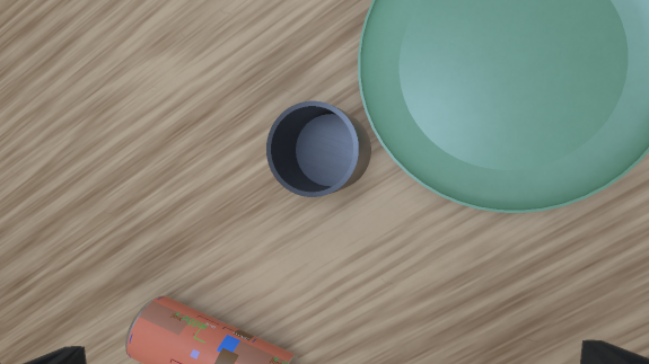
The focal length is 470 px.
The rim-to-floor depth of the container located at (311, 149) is 5.3 centimetres.
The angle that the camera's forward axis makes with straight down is 15 degrees.
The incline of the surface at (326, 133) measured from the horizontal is 0 degrees.
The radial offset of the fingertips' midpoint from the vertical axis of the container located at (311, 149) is 8.7 centimetres.
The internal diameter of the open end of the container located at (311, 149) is 6.0 centimetres.
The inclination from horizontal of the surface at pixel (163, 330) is 35 degrees.
